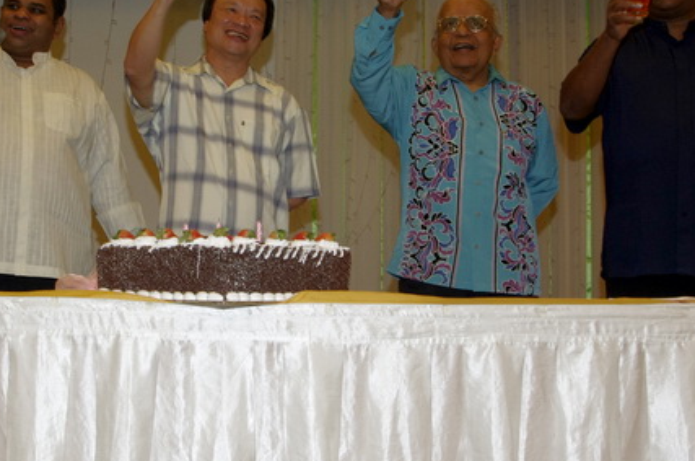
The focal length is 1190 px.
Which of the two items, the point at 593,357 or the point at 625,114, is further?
the point at 625,114

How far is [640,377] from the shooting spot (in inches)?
76.4

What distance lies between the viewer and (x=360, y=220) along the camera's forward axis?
223 inches

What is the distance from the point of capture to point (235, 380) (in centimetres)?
181

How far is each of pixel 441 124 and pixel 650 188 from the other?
0.53 meters

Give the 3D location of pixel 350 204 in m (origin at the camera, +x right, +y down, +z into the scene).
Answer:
(0.01, -0.12, 5.64)

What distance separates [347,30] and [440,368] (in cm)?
394

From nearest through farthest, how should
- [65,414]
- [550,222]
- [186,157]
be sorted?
1. [65,414]
2. [186,157]
3. [550,222]

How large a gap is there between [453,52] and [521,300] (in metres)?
1.17

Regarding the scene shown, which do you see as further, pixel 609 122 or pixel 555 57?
pixel 555 57

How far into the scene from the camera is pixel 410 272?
9.33ft

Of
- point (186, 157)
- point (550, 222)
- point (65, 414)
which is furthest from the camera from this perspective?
point (550, 222)

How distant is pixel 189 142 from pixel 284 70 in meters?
2.85

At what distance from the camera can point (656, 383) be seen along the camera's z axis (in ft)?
6.43

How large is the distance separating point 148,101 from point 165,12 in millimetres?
233

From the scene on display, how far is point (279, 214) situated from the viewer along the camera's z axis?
290 cm

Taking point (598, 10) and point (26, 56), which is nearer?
point (26, 56)

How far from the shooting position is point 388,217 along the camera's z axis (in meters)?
5.67

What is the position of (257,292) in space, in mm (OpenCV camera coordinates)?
(-146, 100, 1926)

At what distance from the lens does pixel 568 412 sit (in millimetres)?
1914

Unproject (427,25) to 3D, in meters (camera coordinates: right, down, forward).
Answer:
(0.38, -0.97, 5.63)

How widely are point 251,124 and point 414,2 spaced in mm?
2913

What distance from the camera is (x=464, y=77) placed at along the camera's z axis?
3.00m
